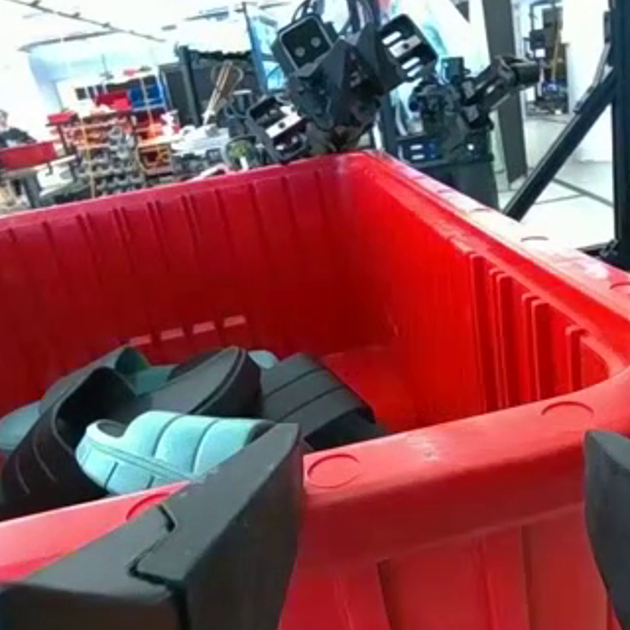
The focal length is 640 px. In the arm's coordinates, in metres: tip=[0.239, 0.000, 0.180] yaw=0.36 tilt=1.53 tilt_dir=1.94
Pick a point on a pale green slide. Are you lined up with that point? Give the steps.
Pale green slide: at (164, 447)
Where the gripper would land if it went straight down: (460, 492)
Error right in the picture ≈ -0.143 m
Error up in the picture ≈ 0.182 m
Picture right, in the arm's axes = (cos(yaw), sin(yaw)) = (cos(0.36), sin(0.36)) = (0.936, 0.352)
Picture up, in the arm's axes = (-sin(yaw), cos(yaw)) = (-0.352, 0.936)
Move = error right * picture right + error up * picture up = -0.143 * (0.936, 0.352) + 0.182 * (-0.352, 0.936) = (-0.198, 0.120) m
New position = tip + move = (0.239, 0.000) + (-0.198, 0.120) = (0.041, 0.120) m
Length of the move = sqrt((-0.198)^2 + 0.120^2) = 0.232 m
Lined up (within 0.02 m)? 0.232 >= 0.02, so no
